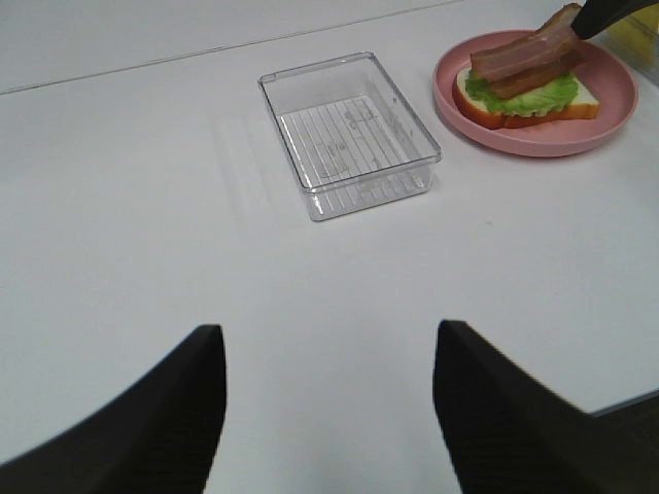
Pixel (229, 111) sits 59.8 centimetres from the camera.
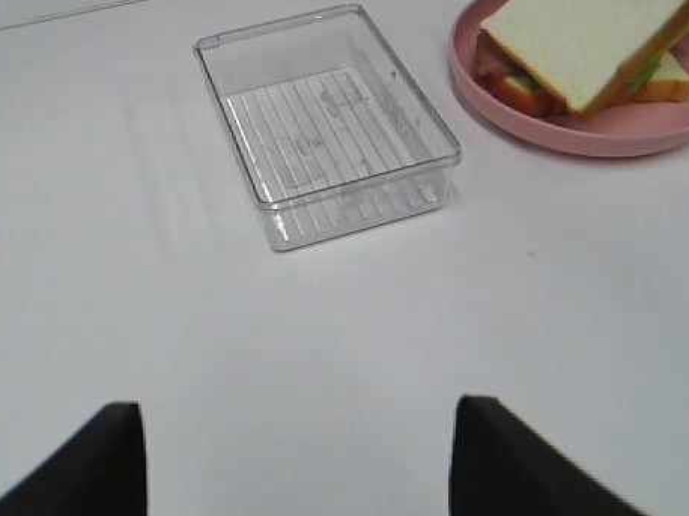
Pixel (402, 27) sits 64.3 centimetres from the camera.
